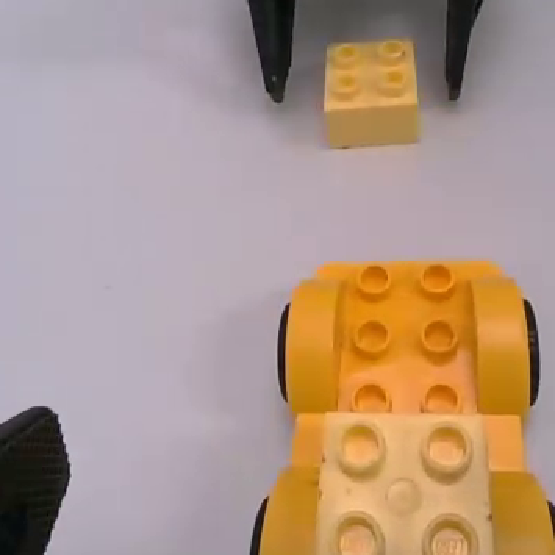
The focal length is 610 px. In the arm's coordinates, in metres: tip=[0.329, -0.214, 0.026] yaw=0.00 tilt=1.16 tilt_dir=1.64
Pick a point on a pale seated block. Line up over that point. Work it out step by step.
Pale seated block: at (404, 538)
Where the gripper would land: (378, 480)
Error right in the image ≈ 0.004 m
Error up in the image ≈ -0.010 m
Image right, in the arm's axes = (cos(yaw), sin(yaw)) = (cos(0.00), sin(0.00)) = (1.000, 0.000)
Image up, in the arm's axes = (-sin(yaw), cos(yaw)) = (0.000, 1.000)
Move = error right * image right + error up * image up = 0.004 * (1.000, 0.000) + (-0.010) * (0.000, 1.000) = (0.004, -0.010) m
Goal = tip + move = (0.329, -0.214) + (0.004, -0.010) = (0.333, -0.224) m
Length of the move = sqrt(0.004^2 + (-0.010)^2) = 0.011 m
Lined up to begin with (within 0.02 m)? 0.011 < 0.02, so yes
